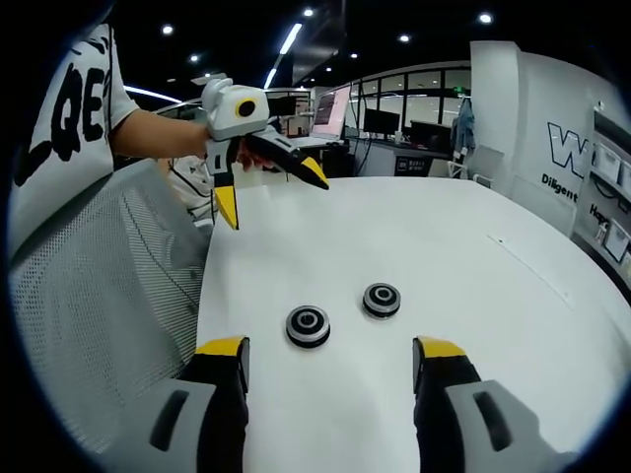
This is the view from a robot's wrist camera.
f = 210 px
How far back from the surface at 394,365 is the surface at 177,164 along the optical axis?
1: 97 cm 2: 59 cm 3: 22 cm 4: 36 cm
2
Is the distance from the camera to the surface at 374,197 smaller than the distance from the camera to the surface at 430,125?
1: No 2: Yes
2
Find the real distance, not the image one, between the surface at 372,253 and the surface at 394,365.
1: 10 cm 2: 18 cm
2
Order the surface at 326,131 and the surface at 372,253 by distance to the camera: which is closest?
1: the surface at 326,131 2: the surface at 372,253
2
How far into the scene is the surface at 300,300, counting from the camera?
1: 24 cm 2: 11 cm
1
